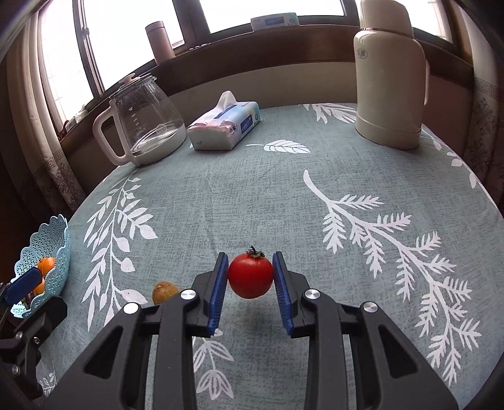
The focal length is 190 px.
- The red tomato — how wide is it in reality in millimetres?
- about 29 mm
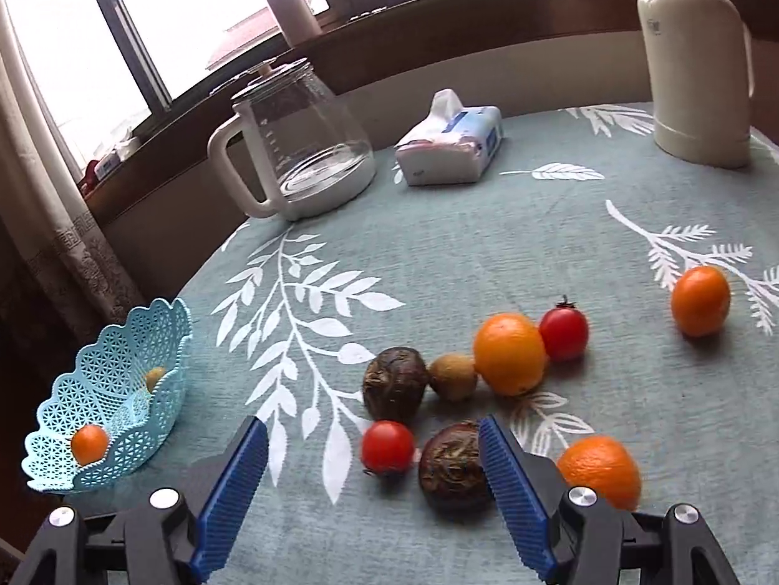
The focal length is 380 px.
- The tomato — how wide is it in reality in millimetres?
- about 27 mm
